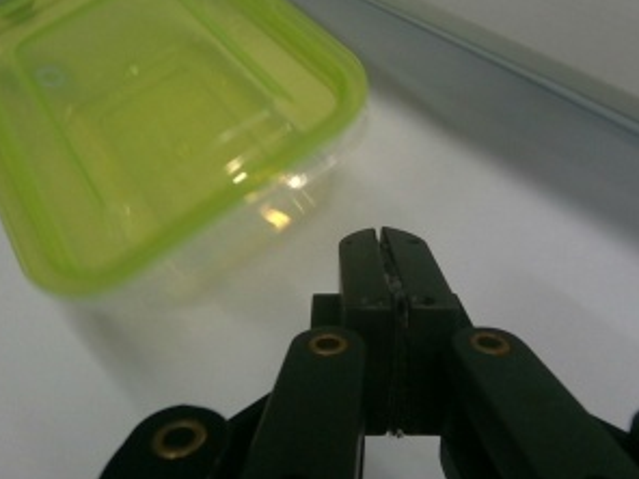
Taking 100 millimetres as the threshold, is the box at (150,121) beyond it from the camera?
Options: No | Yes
Yes

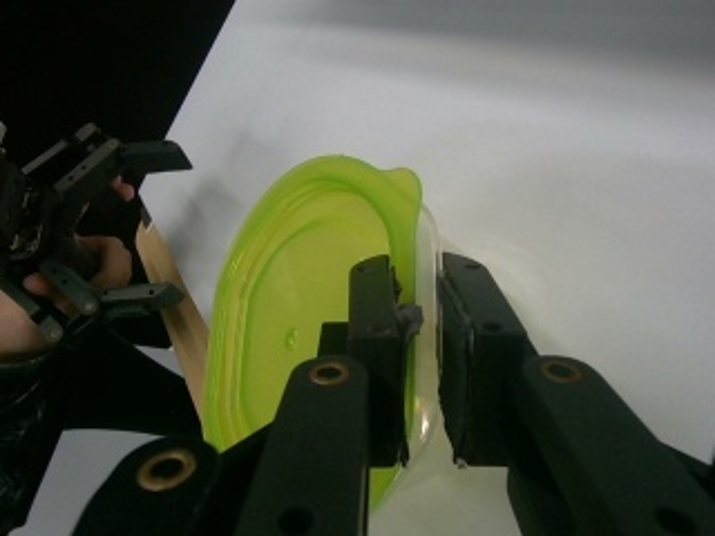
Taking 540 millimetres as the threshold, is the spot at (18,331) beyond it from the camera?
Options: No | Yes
No

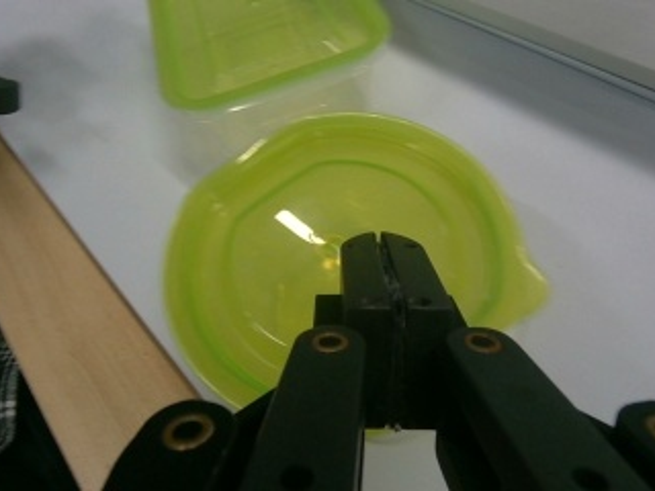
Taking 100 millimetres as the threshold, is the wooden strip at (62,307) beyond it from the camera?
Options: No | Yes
Yes

